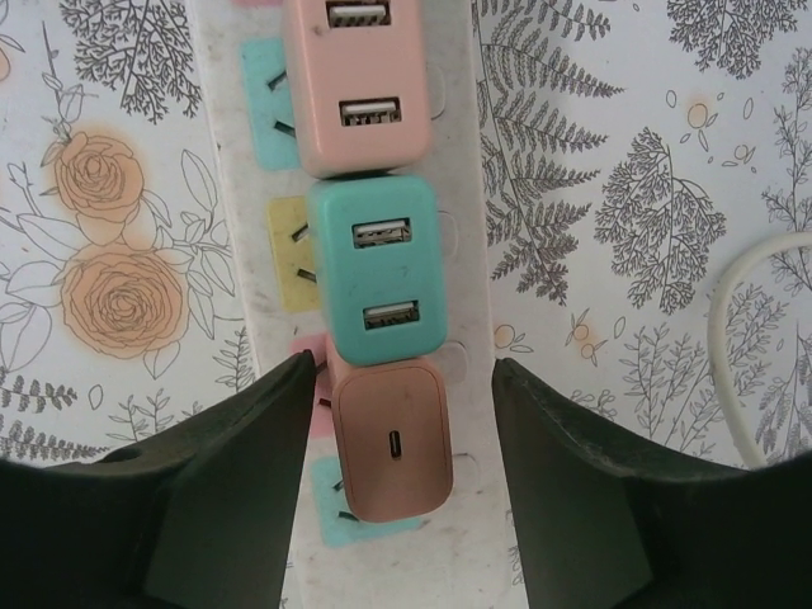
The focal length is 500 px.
With y measured upward from the image's bottom edge, is the y of the plug near column 373, row 225 greater than the y of the white power strip near column 447, row 563?
Yes.
If the photo were read like a map with north at the top, which of the white power strip near column 447, row 563 or the plug near column 373, row 225 would be further north?
The plug.
Suppose you skip the white power strip near column 447, row 563 except when it is nearer the camera than the plug near column 373, row 225. Do you skip the white power strip near column 447, row 563?
Yes.
